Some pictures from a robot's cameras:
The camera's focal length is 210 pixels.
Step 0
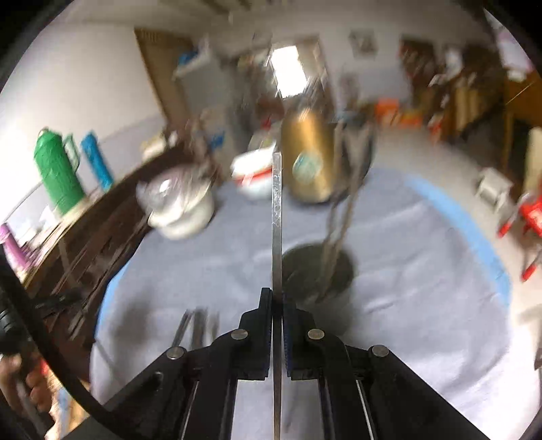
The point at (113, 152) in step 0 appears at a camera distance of 127 centimetres.
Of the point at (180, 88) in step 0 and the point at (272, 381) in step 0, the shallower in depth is the point at (272, 381) in step 0.
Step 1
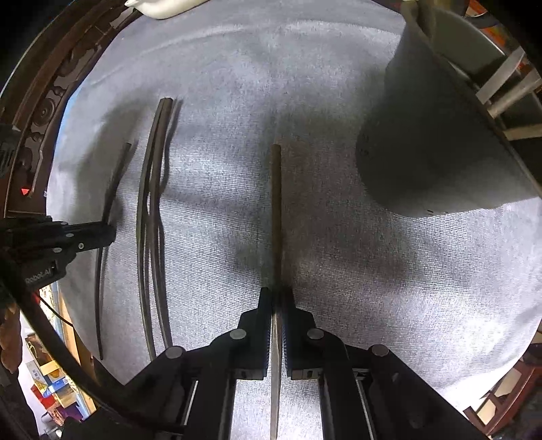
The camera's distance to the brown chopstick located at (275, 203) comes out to 12 centimetres.
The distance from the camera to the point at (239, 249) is 12 centimetres.
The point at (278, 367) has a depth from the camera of 12 centimetres.
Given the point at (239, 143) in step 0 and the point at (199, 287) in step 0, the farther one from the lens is the point at (239, 143) in step 0.
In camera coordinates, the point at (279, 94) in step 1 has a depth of 12 centimetres.
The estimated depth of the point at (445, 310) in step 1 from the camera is 10 centimetres.
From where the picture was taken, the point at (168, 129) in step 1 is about 13 centimetres away.
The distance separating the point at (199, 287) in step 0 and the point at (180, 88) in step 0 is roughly 308 centimetres.
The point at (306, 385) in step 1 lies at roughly 12 centimetres from the camera.
